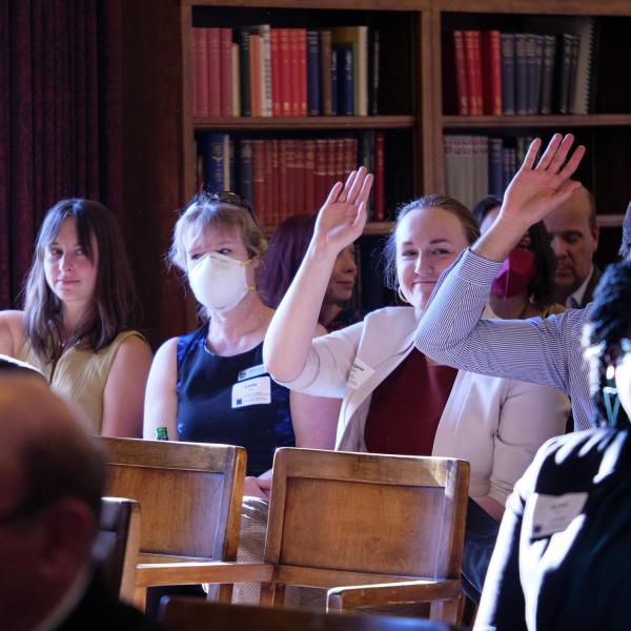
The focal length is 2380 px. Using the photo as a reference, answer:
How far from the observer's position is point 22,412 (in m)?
1.96

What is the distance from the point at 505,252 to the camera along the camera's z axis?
4.82 meters

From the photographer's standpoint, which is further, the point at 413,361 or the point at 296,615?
the point at 413,361

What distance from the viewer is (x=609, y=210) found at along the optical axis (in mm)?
9578

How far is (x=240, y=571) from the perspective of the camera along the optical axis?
16.6 ft

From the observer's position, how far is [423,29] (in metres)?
8.70

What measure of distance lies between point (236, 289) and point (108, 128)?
6.45 feet

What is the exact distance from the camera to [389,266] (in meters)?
6.53

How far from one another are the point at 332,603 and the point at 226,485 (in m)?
0.97

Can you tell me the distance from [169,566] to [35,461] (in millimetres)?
2946

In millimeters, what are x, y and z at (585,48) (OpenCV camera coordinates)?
(1052, -1040, 9289)

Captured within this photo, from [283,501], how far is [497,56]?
4111 millimetres

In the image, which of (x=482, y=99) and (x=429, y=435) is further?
(x=482, y=99)

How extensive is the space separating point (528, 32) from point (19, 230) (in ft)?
7.81

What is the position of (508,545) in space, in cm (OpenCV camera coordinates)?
(28, 33, 339)

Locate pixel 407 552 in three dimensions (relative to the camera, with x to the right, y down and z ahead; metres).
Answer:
(0.19, 0.50, 5.02)

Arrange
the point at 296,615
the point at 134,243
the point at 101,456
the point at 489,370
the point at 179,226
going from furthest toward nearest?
the point at 134,243, the point at 179,226, the point at 489,370, the point at 296,615, the point at 101,456

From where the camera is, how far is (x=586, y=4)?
9078mm

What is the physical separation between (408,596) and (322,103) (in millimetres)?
4390

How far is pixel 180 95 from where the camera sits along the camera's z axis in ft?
27.5

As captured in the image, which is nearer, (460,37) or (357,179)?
(357,179)

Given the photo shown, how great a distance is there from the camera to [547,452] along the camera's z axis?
3.31 meters

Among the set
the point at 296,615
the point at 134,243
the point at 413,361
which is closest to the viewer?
the point at 296,615
